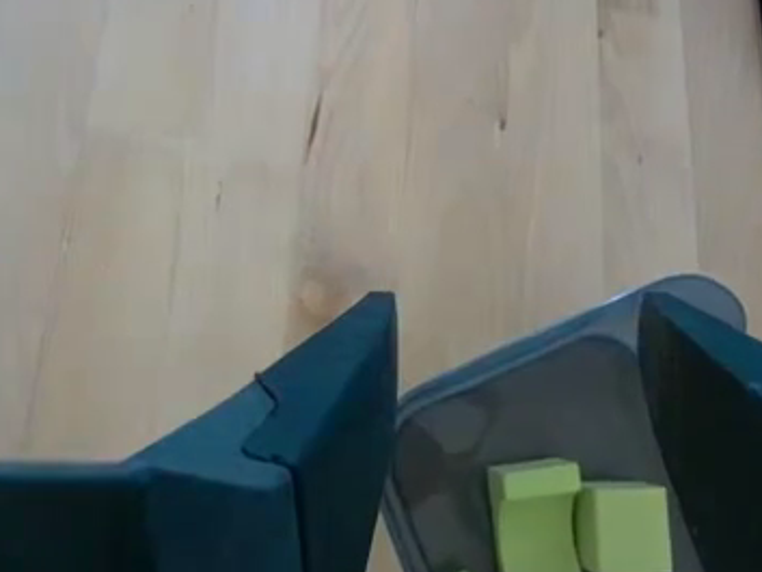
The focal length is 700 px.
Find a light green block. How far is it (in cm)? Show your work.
Position in the image: (622, 508)
Endpoints: (577, 529), (668, 529)
Size in the image = 668 - 577 = 91 px
Real size ≈ 3.4 cm
Depth = focal length × real size / size in the image = 700 × 3.4 / 91 = 26.2 cm
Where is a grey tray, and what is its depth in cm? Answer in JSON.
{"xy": [540, 400], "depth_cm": 29.9}
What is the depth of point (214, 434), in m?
0.063
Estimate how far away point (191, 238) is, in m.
0.294
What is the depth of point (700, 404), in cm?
7.7
